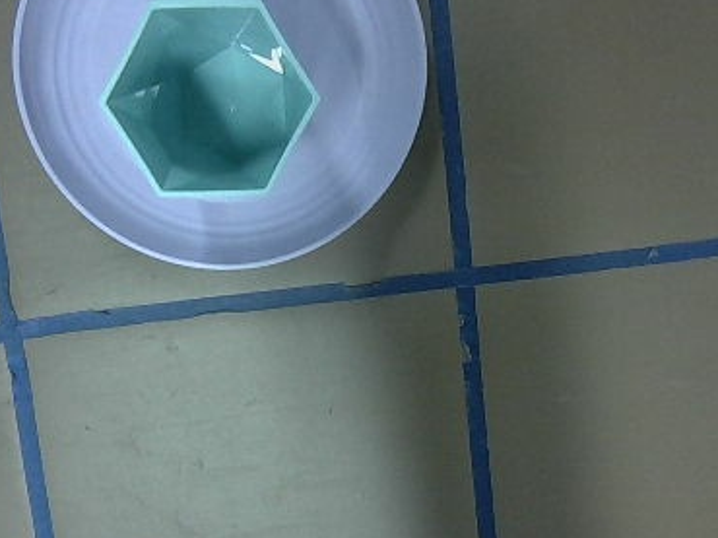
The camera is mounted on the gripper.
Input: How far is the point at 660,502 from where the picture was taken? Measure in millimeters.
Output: 509 mm
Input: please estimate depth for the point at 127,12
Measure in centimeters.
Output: 44.9 cm
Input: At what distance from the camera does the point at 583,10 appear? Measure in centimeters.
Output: 46.5 cm
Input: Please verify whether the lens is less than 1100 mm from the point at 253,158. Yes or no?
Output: yes
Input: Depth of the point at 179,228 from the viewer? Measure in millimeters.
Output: 460 mm
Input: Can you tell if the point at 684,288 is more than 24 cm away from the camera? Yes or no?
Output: yes
